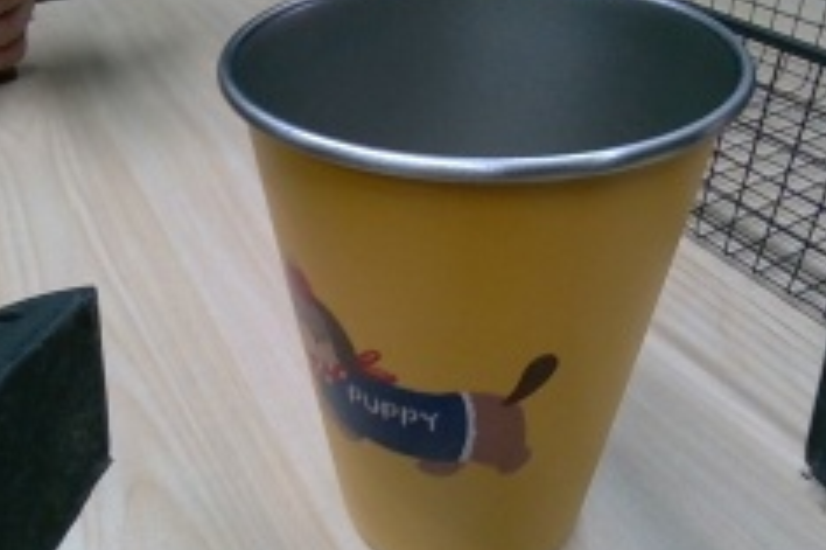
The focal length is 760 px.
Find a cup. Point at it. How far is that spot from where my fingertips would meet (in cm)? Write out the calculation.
Where the fingertips would meet: pixel (440, 303), depth ≈ 11.2 cm
Cup: pixel (488, 110), depth ≈ 17.0 cm
Ahead = object depth - fingertip depth = 17.0 - 11.2 = 5.8 cm
Right of the fingertips ≈ 1.5 cm
Down from the fingertips ≈ -4.0 cm
Straight-line distance = √(ahead² + right² + down²) = √(5.8² + 1.5² + (-4.0)²) = 7.2 cm
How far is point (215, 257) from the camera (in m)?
0.274
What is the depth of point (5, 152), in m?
0.346
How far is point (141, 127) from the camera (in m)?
0.362
